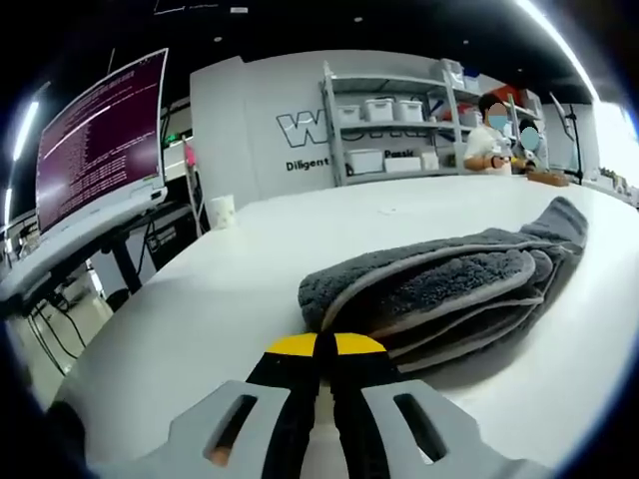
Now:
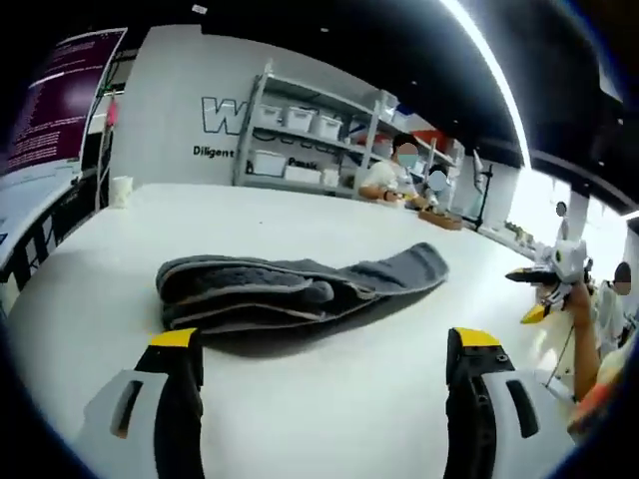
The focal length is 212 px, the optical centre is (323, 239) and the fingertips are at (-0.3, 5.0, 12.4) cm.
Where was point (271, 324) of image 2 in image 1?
[499, 331]
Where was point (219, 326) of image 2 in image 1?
[426, 358]
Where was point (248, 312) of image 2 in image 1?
[470, 324]
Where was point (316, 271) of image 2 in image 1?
[523, 241]
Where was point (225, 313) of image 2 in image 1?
[439, 337]
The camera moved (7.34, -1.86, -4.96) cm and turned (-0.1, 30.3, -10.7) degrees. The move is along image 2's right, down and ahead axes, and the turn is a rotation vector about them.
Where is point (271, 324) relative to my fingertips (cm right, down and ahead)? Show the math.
In image 1: (499, 331)
Lens distortion: too large to triangulate
Estimated depth ≈ 16.4 cm
Right of the camera ≈ -4.4 cm
Down from the camera ≈ 7.2 cm
Offset = (right, down, depth) − fingertips = (-4.4, 7.2, 16.4) − (-0.3, 5.0, 12.4) = (-4.1, 2.2, 4.0) cm
Between the fingers? no
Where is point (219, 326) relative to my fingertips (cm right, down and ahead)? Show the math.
In image 1: (426, 358)
Lens distortion: too large to triangulate
Estimated depth ≈ 15.2 cm
Right of the camera ≈ -8.8 cm
Down from the camera ≈ 7.4 cm
Offset = (right, down, depth) − fingertips = (-8.8, 7.4, 15.2) − (-0.3, 5.0, 12.4) = (-8.5, 2.4, 2.8) cm
Between the fingers? no
